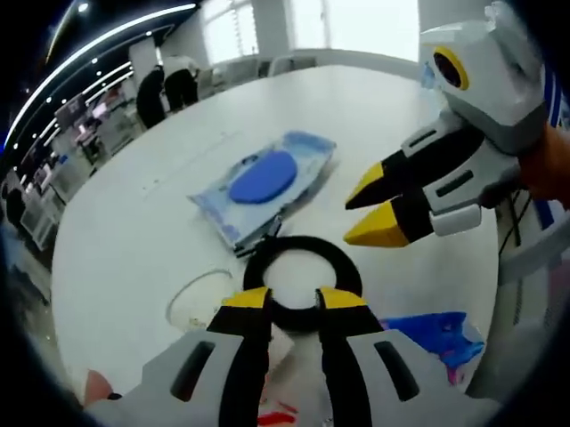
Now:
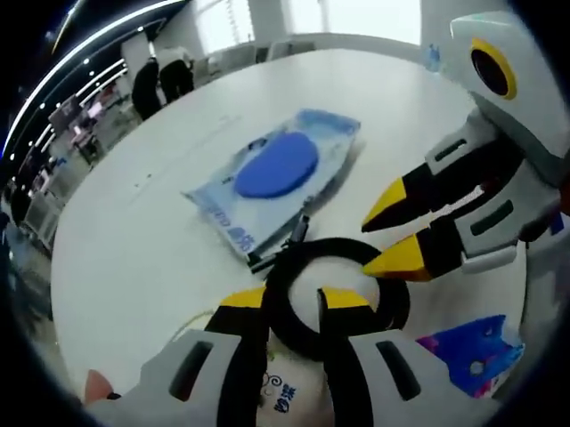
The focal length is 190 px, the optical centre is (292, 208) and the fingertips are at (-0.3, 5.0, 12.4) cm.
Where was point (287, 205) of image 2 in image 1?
[268, 210]
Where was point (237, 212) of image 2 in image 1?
[229, 213]
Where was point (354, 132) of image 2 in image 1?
[330, 152]
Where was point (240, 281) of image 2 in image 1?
[228, 266]
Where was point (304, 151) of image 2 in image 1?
[286, 167]
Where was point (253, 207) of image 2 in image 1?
[242, 210]
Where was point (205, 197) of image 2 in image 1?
[204, 200]
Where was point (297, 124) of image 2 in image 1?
[284, 143]
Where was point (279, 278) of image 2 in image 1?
[257, 263]
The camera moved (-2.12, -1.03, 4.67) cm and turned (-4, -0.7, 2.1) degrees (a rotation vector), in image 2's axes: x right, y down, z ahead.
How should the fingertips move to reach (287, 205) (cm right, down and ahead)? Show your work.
Same point in image 1: (268, 210)
Lens distortion: small
Corrected for the turn = (268, 210) rotated by (4, 0.7, -2.1) degrees = (270, 198)
Disparity in x = 270 - 287 = -17 px
Pixels from centre = 270 - 292 = -22 px
Depth = (focal length * move right - pixels from centre * move ahead) / disparity = (190 * (-2.12) - (-22) * 4.67) / (-17) = (-402.8 - (-102.74)) / (-17) = -300.06 / (-17) = 17.7 cm
Right of the camera = (x - centre x) * depth / focal length = (287 - 292) * 17.7 / 190 = -0.5 cm
Down from the camera = (y - centre y) * depth / focal length = (205 - 208) * 17.7 / 190 = -0.3 cm
Offset = (right, down, depth) - fingertips = (-0.5, -0.3, 17.7) - (-0.3, 5.0, 12.4) = (-0.2, -5.3, 5.3) cm
Between the fingers? no
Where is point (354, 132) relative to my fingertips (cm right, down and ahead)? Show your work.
Same point in image 1: (330, 152)
Lens distortion: too large to triangulate
Estimated depth ~ 21.5 cm
Right of the camera ~ 7.8 cm
Down from the camera ~ -9.5 cm
Offset = (right, down, depth) - fingertips = (7.8, -9.5, 21.5) - (-0.3, 5.0, 12.4) = (8.1, -14.5, 9.1) cm
Between the fingers? no
